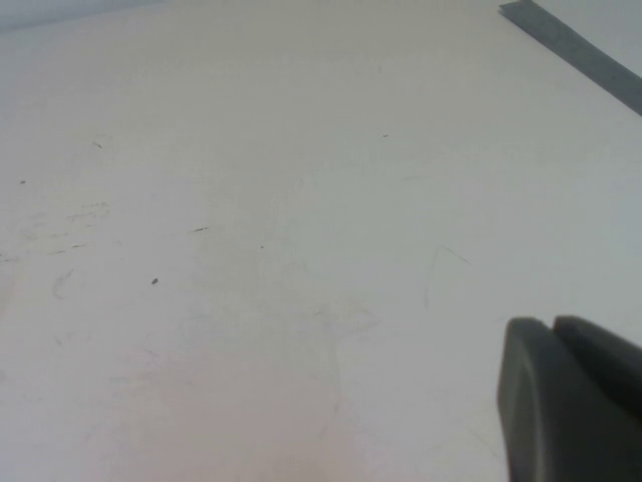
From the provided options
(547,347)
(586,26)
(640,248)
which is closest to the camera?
(547,347)

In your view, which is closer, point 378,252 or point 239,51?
point 378,252

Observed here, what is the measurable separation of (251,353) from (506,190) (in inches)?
7.22

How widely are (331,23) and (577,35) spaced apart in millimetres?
220

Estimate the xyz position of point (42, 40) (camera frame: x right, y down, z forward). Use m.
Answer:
(-0.285, -0.218, 0.643)

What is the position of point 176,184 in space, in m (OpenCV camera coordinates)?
(-0.093, -0.043, 0.412)

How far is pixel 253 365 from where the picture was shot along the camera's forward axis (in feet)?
0.949

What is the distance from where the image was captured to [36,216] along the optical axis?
0.405m

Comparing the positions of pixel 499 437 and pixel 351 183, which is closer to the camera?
pixel 499 437

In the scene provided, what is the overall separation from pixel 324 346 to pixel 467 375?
6.8 centimetres

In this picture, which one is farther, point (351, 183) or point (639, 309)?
point (351, 183)

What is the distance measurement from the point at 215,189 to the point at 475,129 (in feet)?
0.600

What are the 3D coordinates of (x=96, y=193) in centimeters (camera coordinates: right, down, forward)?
(-14.8, -3.7, 41.6)

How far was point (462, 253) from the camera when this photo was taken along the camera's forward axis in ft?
1.075

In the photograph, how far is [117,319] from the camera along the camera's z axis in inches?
12.71

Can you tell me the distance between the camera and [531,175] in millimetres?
371

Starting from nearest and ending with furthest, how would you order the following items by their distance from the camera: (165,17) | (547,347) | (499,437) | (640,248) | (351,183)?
1. (547,347)
2. (499,437)
3. (640,248)
4. (351,183)
5. (165,17)

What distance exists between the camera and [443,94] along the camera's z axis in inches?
17.94

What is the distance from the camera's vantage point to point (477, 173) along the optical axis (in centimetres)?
37.9

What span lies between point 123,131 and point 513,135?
0.291 meters

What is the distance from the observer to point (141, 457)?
10.17 inches

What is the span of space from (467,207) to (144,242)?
195mm

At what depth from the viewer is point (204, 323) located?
0.312 meters
